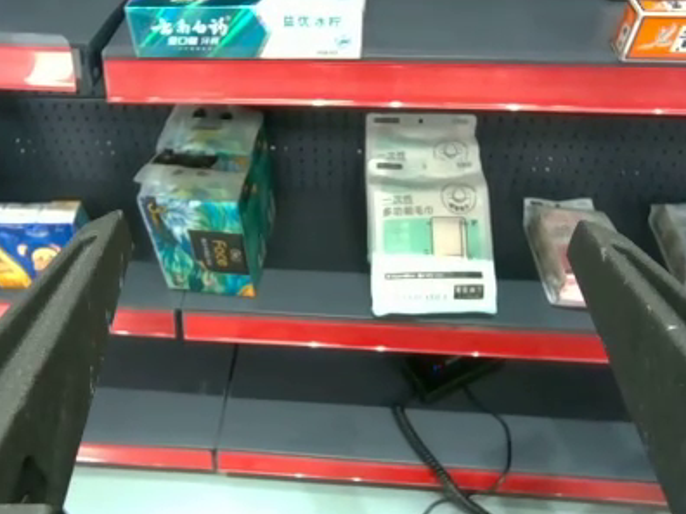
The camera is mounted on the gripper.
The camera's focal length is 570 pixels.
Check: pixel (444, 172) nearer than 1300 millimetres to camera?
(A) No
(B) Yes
(B) Yes
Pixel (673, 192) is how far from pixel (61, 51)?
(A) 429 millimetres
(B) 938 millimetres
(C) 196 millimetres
(B) 938 millimetres
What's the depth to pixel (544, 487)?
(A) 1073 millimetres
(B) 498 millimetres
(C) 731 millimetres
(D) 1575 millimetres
(A) 1073 millimetres
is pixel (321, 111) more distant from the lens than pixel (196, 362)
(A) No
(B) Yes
(A) No
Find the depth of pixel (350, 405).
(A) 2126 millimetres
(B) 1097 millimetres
(B) 1097 millimetres
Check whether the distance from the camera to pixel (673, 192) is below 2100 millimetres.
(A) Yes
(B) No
(A) Yes
